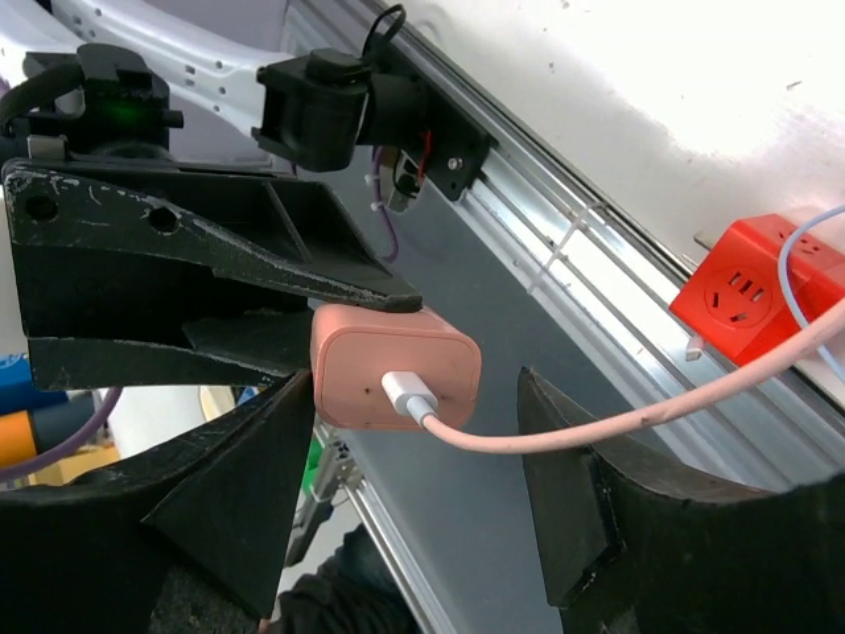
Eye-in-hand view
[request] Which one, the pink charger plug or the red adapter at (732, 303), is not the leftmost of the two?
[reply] The red adapter.
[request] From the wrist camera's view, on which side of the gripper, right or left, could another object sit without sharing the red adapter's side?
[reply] Left.
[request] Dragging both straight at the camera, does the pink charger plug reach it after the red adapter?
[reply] No.
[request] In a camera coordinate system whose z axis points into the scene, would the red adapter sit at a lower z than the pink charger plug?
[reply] No.
